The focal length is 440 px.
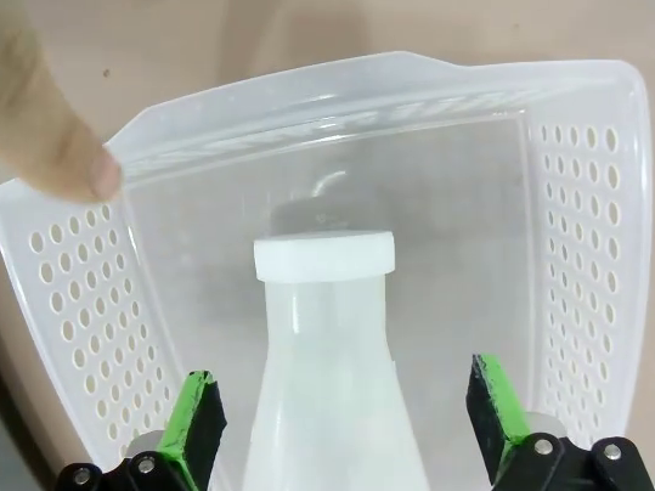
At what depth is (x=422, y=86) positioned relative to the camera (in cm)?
10.7

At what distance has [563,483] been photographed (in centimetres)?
7.6

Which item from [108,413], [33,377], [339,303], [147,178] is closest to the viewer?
[339,303]

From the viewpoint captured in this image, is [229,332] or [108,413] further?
[229,332]

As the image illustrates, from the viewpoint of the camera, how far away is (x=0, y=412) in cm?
21.5

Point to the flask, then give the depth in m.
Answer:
[329, 359], 0.142 m

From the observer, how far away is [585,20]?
0.529ft

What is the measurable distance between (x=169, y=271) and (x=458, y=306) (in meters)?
0.139

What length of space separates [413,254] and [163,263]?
0.118 m

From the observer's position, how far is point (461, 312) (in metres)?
0.202

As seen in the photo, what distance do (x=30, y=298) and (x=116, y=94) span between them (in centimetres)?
10.4

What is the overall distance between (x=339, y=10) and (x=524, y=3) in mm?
83

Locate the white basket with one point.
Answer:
[583, 215]

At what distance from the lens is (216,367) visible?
217 mm

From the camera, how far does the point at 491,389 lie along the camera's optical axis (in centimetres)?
11.1

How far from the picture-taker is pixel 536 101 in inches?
6.36

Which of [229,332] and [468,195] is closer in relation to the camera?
[468,195]

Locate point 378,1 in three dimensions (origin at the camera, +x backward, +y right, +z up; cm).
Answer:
(-16.8, 2.1, 10.4)

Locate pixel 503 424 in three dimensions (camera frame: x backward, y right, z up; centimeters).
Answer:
(-9.6, 4.3, -4.3)
